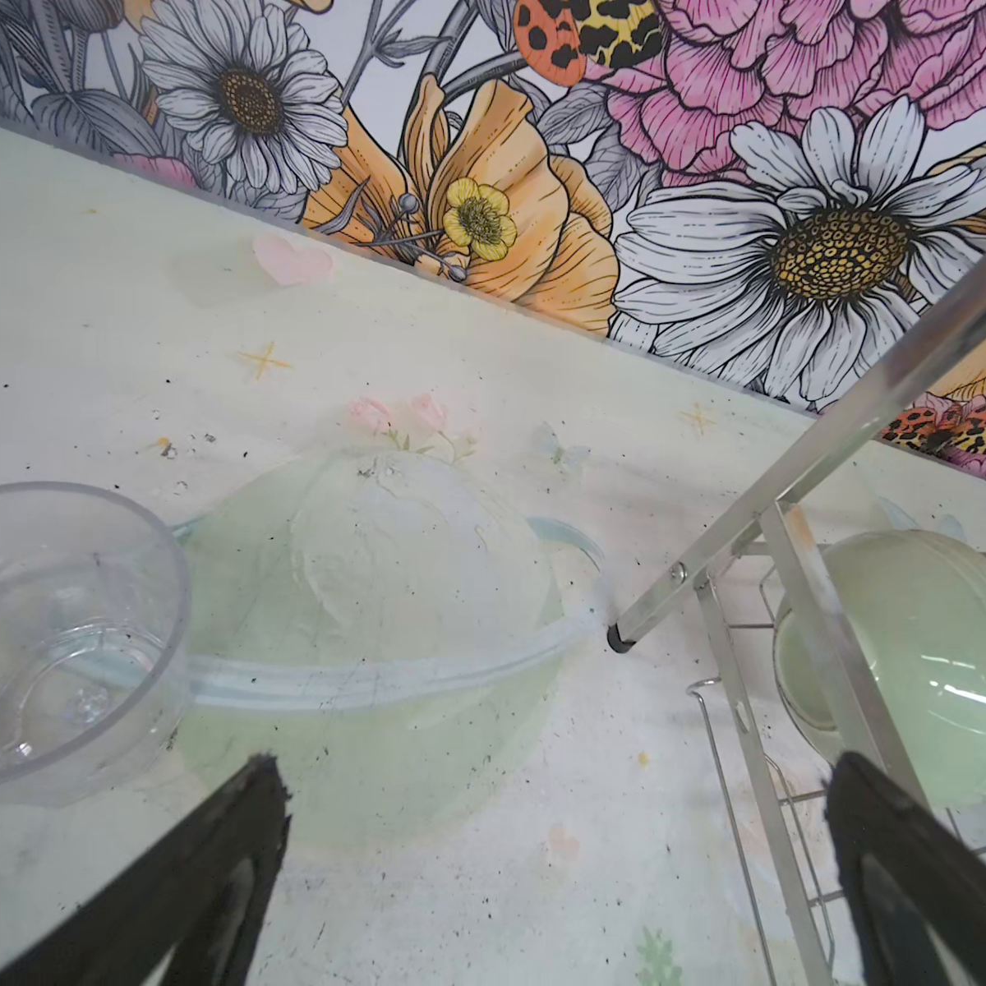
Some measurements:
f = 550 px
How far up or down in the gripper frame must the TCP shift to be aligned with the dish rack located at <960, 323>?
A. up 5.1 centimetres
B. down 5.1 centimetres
A. up 5.1 centimetres
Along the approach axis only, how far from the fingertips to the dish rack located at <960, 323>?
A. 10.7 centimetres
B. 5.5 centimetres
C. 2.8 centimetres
A. 10.7 centimetres
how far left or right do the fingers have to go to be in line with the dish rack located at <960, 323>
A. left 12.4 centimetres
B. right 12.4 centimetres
B. right 12.4 centimetres
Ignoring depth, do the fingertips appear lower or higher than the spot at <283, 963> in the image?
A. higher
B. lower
A. higher
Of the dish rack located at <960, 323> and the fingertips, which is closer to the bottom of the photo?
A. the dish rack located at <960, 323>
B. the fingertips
B. the fingertips
